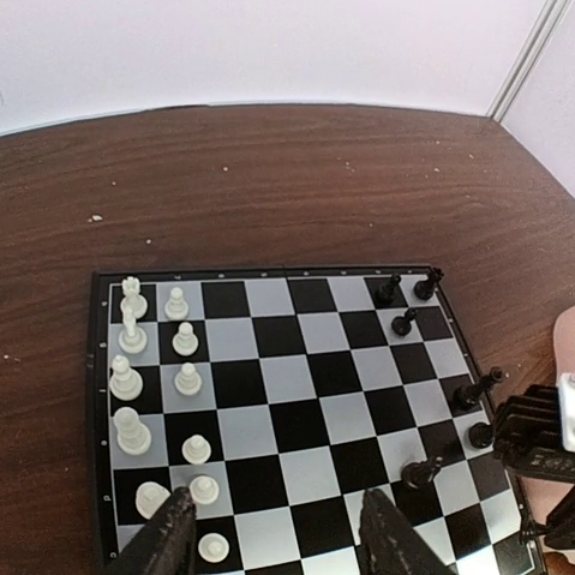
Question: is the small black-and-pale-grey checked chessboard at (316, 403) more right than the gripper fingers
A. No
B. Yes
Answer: B

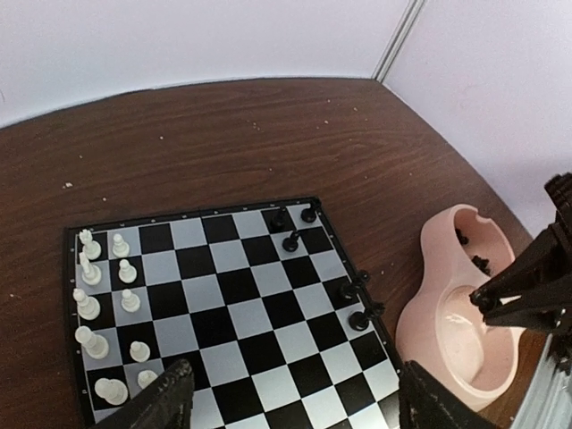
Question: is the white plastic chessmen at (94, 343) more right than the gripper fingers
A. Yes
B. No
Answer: B

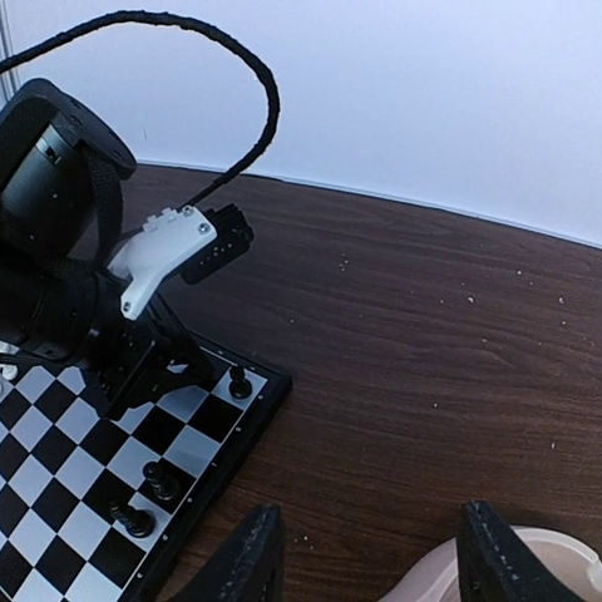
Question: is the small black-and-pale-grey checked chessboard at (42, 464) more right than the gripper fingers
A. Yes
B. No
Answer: B

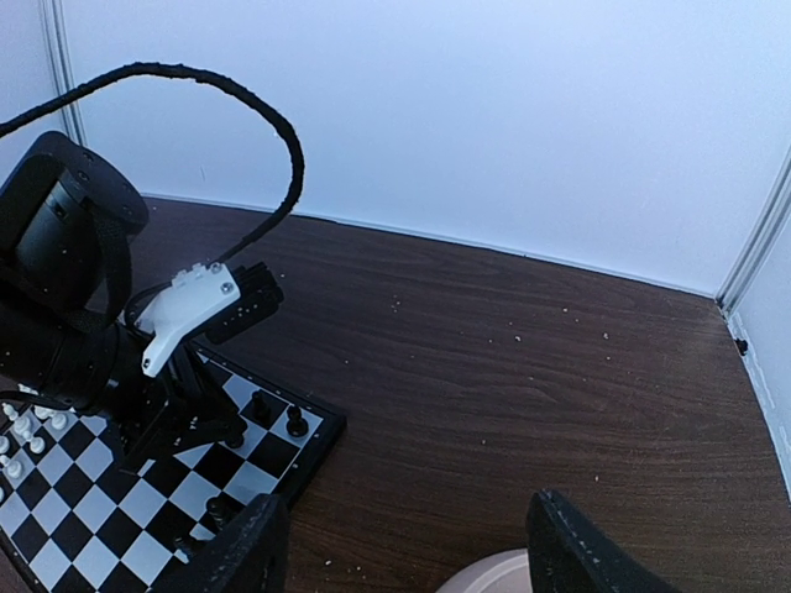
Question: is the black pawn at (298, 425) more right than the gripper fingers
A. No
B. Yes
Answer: A

